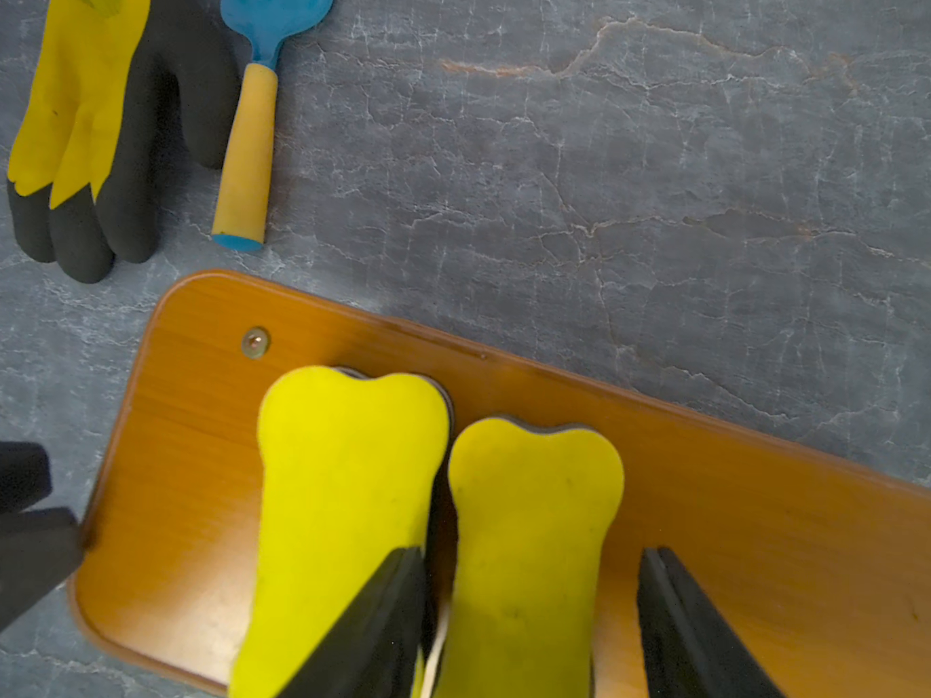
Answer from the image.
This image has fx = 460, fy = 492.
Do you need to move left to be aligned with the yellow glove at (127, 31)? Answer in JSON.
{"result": true}

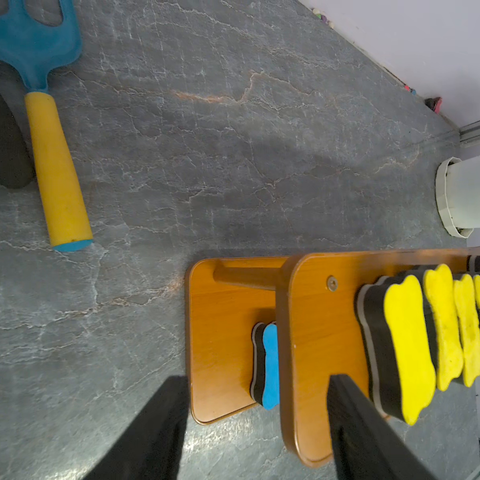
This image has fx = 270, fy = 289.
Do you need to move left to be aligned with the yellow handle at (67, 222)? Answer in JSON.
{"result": true}

